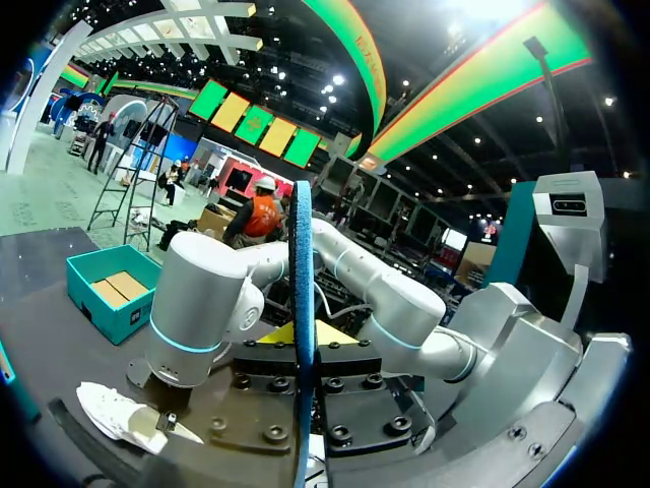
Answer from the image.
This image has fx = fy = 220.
How far off is the spot at (210, 115) from whoever took this picture?
(A) 3.19 metres
(B) 11.06 metres
(C) 1.72 metres
(D) 5.94 metres
Answer: D
What's the as-the-crow-flies distance from the spot at (483, 124) to the spot at (439, 243)?
(A) 3.94 metres
(B) 7.77 metres
Answer: A
I'd like the distance from the camera to the spot at (439, 243).
(A) 5.24 metres
(B) 2.43 metres
Answer: B
Give me the range from the camera to the spot at (483, 124).
(A) 6.45 metres
(B) 12.14 metres
(C) 3.43 metres
Answer: C
